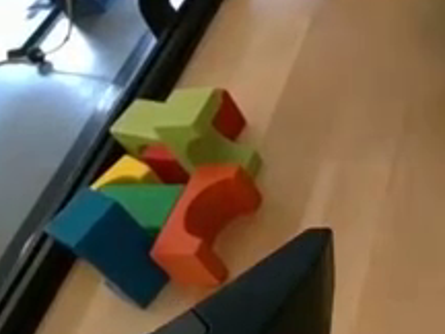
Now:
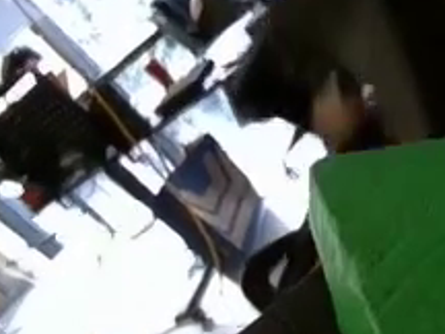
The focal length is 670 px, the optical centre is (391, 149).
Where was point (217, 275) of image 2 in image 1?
[65, 19]
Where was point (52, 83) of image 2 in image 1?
out of view
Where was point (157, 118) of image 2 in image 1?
out of view
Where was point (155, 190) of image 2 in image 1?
out of view
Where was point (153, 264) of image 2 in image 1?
out of view
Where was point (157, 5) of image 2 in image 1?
out of view
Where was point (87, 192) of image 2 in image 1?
out of view
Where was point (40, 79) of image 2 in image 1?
out of view
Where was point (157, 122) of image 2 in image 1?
out of view
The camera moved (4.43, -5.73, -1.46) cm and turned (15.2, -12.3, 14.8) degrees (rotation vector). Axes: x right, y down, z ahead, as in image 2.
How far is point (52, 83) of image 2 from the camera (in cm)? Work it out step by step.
Same point in image 1: out of view, so can't triangulate
Depth by eye ≈ 225.7 cm
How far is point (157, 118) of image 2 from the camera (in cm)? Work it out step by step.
Same point in image 1: out of view, so can't triangulate
Depth by eye ≈ 233.1 cm
